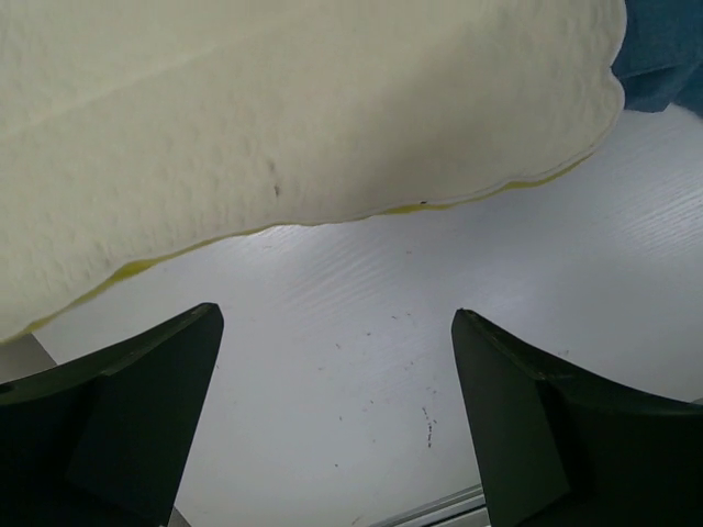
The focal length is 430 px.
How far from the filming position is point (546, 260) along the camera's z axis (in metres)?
0.312

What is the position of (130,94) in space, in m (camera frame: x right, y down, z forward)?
(-0.120, -0.093, 0.231)

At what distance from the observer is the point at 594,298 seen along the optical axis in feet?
1.038

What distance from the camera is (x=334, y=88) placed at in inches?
8.59

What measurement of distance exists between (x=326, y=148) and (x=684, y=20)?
200mm

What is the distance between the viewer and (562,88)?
7.86 inches

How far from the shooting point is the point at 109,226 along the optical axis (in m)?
0.242

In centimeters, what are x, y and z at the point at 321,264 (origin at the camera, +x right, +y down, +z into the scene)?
(-2.3, -0.3, 33.3)

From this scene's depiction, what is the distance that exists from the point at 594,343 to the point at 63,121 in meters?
0.383

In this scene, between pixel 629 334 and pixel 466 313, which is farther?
pixel 629 334

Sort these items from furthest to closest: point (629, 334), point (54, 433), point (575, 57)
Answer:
point (629, 334) → point (575, 57) → point (54, 433)

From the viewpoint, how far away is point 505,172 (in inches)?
8.39

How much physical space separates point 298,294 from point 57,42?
0.216 metres

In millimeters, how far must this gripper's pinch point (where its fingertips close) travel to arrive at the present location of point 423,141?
114

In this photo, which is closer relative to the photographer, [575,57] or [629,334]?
[575,57]

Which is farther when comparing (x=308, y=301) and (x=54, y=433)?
(x=308, y=301)

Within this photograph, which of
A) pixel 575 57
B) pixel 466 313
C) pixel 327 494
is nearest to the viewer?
pixel 466 313

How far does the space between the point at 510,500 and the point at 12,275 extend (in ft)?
0.951

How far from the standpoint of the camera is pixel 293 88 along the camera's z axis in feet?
0.724

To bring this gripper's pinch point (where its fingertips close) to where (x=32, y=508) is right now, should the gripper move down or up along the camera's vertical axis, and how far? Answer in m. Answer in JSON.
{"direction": "down", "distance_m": 0.022}

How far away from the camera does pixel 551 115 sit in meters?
0.203

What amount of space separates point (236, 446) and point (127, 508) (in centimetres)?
32.5

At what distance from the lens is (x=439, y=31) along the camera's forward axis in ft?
0.668

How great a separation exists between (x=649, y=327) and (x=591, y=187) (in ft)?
0.385

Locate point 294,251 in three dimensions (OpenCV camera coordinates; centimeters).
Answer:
(-4.3, -1.2, 33.2)

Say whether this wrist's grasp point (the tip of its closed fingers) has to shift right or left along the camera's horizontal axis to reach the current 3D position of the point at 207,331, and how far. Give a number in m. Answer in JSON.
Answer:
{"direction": "left", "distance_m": 0.040}

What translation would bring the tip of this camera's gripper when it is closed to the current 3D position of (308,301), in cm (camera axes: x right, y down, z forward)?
(-2.8, 1.0, 19.3)
